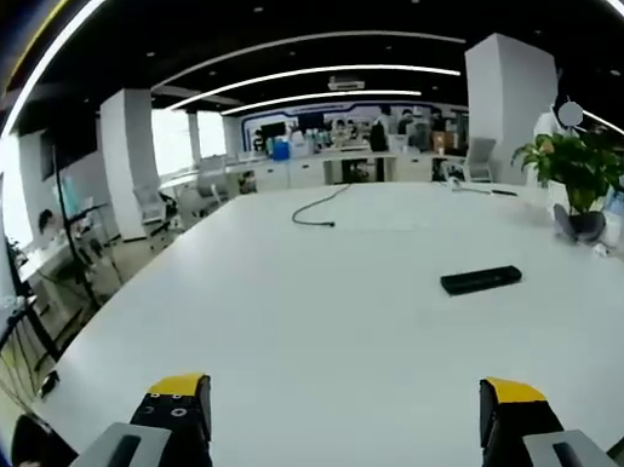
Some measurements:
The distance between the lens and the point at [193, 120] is 5.2 m.
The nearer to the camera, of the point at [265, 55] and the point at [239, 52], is the point at [239, 52].
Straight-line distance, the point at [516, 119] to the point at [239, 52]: 4.0 m.
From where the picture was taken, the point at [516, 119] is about 2.1 m away.
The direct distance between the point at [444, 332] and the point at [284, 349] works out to 0.2 m.
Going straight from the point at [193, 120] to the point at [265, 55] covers 2.5 m.
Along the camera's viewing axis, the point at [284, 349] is 0.3 m out.
